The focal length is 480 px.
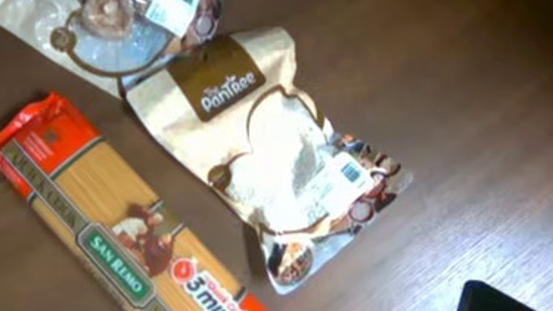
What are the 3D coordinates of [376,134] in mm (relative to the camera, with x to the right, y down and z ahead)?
(94, -21, 473)

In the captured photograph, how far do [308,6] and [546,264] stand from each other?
332 millimetres

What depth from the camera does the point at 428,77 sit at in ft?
1.610

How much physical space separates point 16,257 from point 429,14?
46.1cm

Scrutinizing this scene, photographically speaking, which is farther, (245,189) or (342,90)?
(342,90)

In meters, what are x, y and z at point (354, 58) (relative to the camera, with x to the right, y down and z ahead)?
(0.076, -0.097, 0.481)

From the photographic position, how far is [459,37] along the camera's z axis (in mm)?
503

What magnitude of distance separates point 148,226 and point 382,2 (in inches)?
12.64

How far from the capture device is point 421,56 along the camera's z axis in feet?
1.617

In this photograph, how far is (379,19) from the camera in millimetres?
492

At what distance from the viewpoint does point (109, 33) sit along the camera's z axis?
1.408 ft

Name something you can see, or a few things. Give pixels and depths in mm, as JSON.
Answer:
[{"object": "red spaghetti packet", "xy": [136, 263], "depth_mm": 386}]

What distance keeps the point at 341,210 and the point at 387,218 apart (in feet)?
0.187

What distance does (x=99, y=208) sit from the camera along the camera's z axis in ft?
1.274

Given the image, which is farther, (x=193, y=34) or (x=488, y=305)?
(x=193, y=34)

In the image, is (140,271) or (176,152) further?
(176,152)

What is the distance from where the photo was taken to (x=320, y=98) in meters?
0.469

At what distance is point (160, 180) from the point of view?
432 mm
